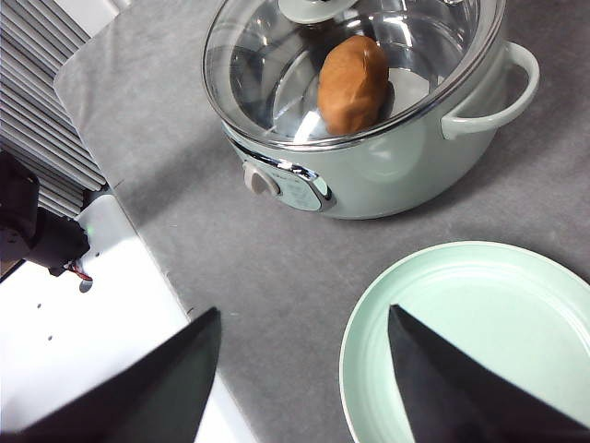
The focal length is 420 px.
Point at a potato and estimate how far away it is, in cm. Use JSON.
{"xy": [355, 71], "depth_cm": 34.7}
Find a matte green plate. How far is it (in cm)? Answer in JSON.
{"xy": [502, 302], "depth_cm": 32.5}
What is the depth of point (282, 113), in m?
0.430
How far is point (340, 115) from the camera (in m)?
0.352
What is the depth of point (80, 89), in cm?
66.8
